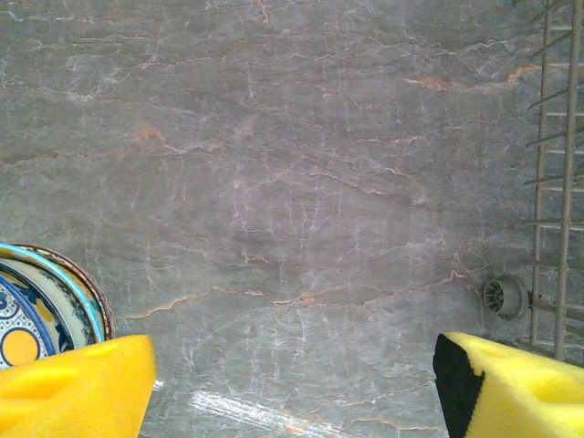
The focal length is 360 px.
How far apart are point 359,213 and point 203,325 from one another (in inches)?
5.99

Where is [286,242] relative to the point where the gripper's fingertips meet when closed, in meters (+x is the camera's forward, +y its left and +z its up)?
(0.193, 0.002, 0.017)

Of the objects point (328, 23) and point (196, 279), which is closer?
point (196, 279)

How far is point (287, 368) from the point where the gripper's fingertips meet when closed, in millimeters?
204

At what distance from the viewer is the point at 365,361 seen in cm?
28.7

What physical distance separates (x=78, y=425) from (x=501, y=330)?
12.82 inches

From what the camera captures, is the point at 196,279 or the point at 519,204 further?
the point at 519,204

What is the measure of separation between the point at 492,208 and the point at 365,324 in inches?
5.80

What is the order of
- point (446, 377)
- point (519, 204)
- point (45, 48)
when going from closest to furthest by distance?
point (446, 377), point (45, 48), point (519, 204)

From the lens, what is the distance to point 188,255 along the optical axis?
0.28 metres

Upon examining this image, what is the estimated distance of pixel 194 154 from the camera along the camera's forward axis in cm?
28.3

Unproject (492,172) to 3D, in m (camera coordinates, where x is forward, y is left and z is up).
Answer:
(0.307, -0.176, 0.040)

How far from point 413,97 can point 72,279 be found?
28.4 centimetres

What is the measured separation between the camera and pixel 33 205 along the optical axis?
0.27 m

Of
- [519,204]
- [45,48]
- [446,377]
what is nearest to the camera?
[446,377]

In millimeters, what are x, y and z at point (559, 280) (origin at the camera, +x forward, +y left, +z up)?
(239, -183, -41)

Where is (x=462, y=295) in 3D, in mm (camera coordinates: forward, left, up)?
(298, -146, -63)

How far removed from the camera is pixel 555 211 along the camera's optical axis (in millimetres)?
310

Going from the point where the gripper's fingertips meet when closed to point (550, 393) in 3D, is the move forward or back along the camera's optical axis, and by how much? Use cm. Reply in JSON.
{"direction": "back", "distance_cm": 2.3}

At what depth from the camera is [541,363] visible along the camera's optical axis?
7.2 centimetres

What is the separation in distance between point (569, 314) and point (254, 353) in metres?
0.27

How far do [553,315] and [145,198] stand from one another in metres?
0.35

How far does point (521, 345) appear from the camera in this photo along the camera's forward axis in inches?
11.81

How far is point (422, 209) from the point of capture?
0.980 ft

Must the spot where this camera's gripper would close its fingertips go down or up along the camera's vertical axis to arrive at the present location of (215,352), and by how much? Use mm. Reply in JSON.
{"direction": "down", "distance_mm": 68}

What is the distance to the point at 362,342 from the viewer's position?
0.943 ft
